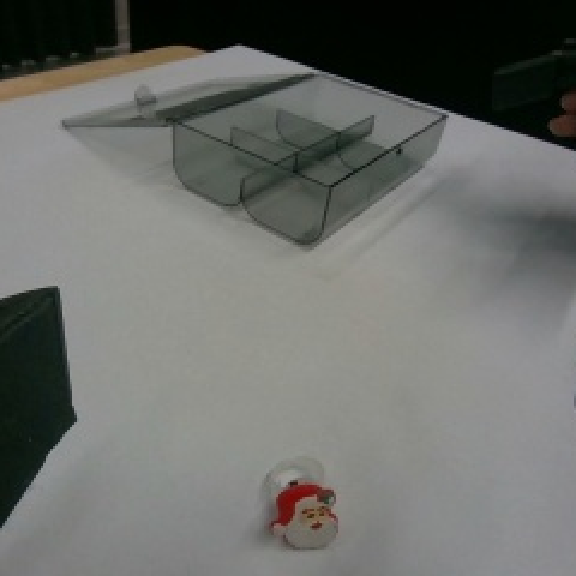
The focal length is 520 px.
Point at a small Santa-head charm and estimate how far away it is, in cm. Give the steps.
Position in the image: (303, 524)
Opposite edges: (277, 504), (332, 504)
Span in the image = 332 - 277 = 55 px
Physical span: about 1.8 cm
Depth = focal length * physical span / span in the image = 520 * 1.8 / 55 = 17.0 cm
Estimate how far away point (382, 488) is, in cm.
20.0
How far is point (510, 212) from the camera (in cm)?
38.9
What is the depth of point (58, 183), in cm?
34.8
